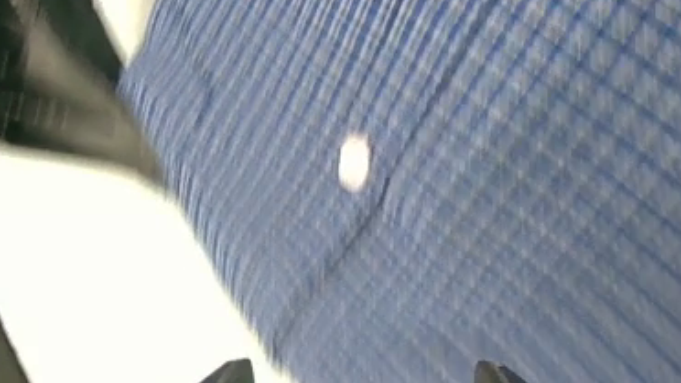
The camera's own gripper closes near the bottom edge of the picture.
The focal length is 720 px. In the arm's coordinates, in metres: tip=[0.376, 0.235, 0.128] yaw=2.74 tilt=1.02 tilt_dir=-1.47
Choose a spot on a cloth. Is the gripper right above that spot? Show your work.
Cloth: pixel (639, 96)
Spot straight below the gripper: (530, 333)
Gap right in the image: about 0.029 m
Gap up in the image: about 0.065 m
Image right, in the arm's axes = (cos(yaw), sin(yaw)) = (cos(2.74), sin(2.74)) = (-0.920, 0.391)
Image up, in the arm's axes = (-sin(yaw), cos(yaw)) = (-0.391, -0.920)
Move = gap right * image right + gap up * image up = 0.029 * (-0.920, 0.391) + 0.065 * (-0.391, -0.920) = (-0.052, -0.048) m
Target = tip + move = (0.376, 0.235) + (-0.052, -0.048) = (0.324, 0.187) m
Length of the move = sqrt((-0.052)^2 + (-0.048)^2) = 0.071 m
Lined up (within 0.02 m)? 0.071 >= 0.02, so no
